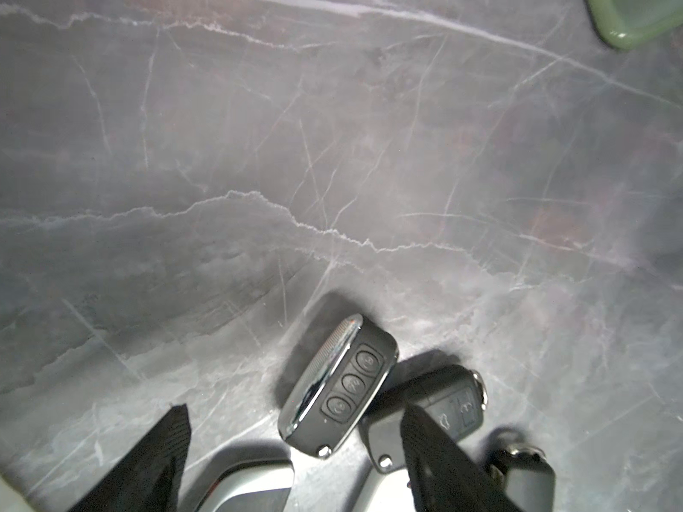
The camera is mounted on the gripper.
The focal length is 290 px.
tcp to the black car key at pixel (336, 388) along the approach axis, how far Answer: 1.3 in
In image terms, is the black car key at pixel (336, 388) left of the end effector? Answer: No
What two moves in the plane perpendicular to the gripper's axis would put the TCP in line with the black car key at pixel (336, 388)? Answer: Right: 0.6 in / down: 1.0 in
